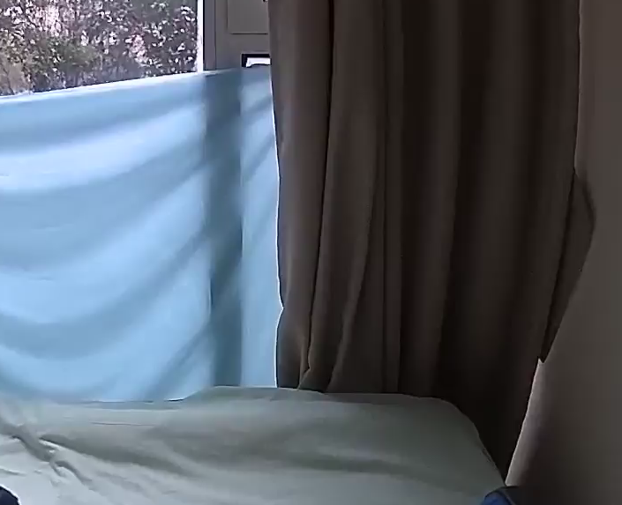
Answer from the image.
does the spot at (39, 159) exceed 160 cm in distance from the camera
No.
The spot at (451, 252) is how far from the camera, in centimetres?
Its depth is about 98.1 cm.
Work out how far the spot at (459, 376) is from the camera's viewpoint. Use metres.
I'd say 1.063 m.
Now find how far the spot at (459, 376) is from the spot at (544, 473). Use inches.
I get 10.6 in.
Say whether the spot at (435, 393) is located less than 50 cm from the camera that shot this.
No.
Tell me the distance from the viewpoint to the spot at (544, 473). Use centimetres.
Maybe 92.5 cm.
